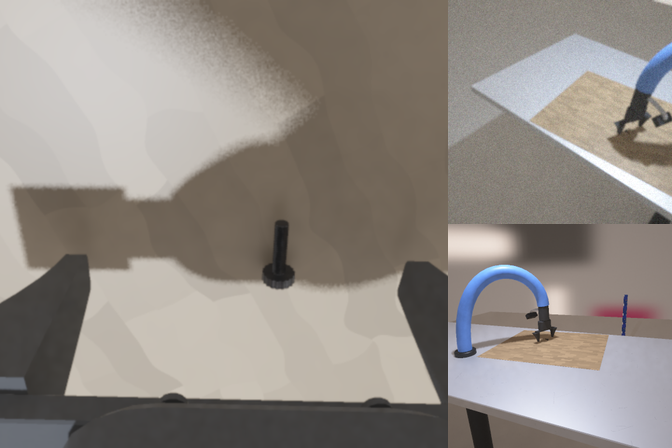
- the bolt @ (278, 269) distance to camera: 13.5 centimetres.
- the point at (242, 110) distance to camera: 11.6 centimetres.
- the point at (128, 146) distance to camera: 11.9 centimetres.
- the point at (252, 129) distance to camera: 11.9 centimetres.
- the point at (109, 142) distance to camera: 11.9 centimetres.
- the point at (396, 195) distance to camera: 13.2 centimetres.
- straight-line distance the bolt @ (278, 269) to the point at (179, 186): 3.7 centimetres.
